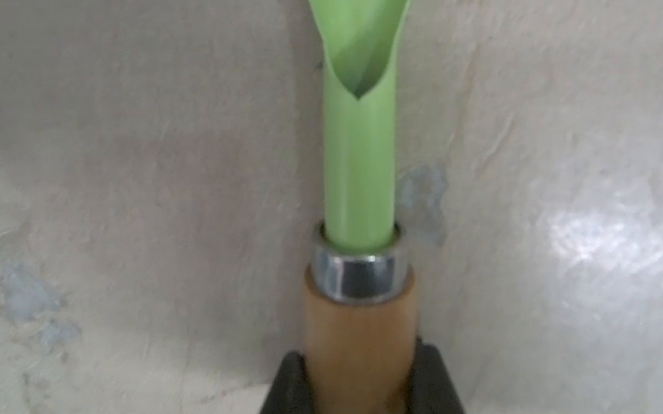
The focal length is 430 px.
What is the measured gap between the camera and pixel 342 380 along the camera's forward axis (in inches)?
3.26

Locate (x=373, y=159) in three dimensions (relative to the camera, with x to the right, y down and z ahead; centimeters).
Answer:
(0.8, -0.8, 7.5)

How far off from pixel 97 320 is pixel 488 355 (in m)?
0.097

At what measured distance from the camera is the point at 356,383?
0.082 metres

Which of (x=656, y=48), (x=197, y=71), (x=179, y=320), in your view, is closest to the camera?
(x=656, y=48)

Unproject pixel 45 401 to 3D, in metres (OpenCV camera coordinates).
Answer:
(-0.080, 0.050, 0.137)

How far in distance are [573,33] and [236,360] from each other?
4.02 inches

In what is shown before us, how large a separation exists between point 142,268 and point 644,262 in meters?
0.111

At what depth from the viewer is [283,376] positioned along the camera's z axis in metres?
0.091

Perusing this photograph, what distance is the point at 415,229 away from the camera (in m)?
0.090

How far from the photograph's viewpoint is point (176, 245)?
4.18 inches

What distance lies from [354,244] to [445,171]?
0.076 ft

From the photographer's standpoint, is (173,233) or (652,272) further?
(173,233)

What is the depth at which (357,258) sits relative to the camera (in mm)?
77

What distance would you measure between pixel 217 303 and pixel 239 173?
0.107 feet

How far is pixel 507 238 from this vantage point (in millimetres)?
86

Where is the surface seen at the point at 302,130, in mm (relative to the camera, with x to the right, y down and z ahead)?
(-6, -15, 88)

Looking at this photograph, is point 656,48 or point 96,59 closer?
point 656,48

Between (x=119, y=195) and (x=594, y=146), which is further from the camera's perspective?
(x=119, y=195)

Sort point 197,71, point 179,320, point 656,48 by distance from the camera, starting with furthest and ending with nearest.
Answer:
point 179,320
point 197,71
point 656,48

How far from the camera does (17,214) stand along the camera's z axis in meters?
0.114

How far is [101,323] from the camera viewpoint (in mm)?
121

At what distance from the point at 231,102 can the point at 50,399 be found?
0.335 feet
